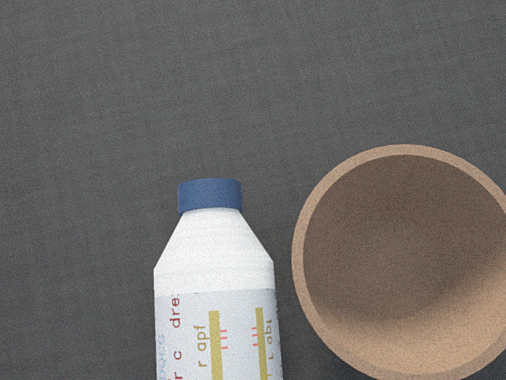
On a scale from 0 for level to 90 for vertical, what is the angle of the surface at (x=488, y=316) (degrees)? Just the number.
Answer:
69
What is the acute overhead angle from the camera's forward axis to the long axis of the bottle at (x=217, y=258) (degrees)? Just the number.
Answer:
6
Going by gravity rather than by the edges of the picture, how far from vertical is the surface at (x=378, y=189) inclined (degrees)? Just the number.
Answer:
36
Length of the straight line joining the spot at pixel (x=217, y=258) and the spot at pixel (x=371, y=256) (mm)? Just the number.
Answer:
88
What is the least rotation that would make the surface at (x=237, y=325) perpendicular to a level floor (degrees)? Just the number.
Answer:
68
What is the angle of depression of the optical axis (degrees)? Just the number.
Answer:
77
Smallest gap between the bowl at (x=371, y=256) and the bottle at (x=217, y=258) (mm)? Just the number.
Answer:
9
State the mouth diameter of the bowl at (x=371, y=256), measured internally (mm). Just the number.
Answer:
93
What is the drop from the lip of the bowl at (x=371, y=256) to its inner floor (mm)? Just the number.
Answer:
38
